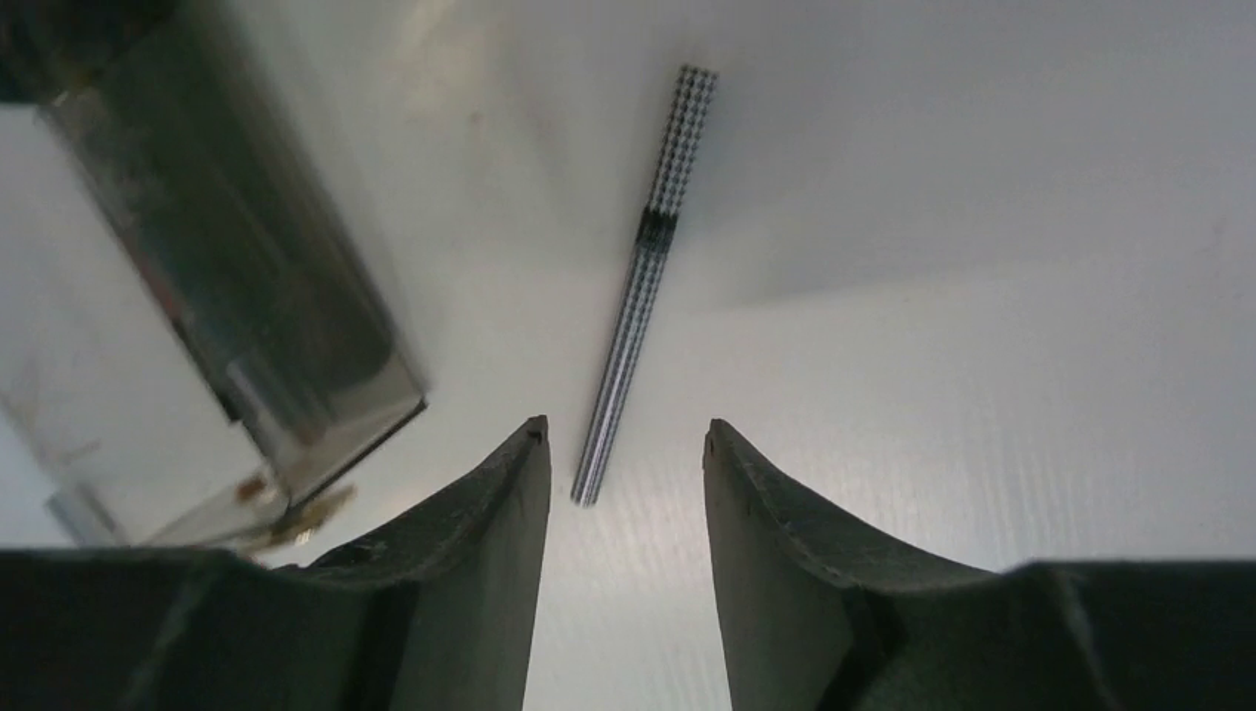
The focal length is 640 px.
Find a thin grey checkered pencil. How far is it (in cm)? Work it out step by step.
Pixel: (645, 311)
Edges: (585, 505), (699, 68)
Apparent size = √((699 − 585)² + (505 − 68)²) = 452 px
True size ≈ 13.3 cm
Depth = focal length × true size ÷ apparent size = 640 × 13.3 ÷ 452 = 18.8 cm
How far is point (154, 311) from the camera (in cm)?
23.3
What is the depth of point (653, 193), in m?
0.17
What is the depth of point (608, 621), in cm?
22.5
